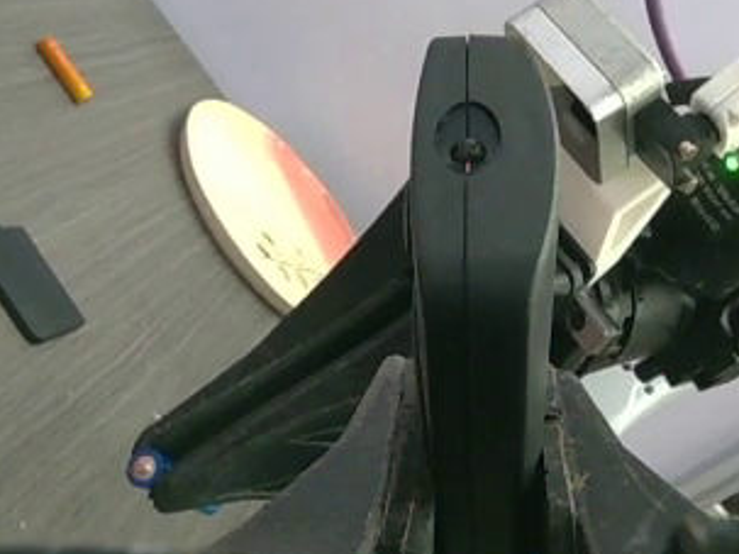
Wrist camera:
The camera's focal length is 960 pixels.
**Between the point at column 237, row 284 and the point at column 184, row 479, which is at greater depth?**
the point at column 237, row 284

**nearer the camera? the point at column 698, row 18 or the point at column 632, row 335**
the point at column 632, row 335

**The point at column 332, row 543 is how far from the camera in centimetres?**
approx. 8.0 centimeters

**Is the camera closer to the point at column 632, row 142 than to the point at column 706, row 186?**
yes

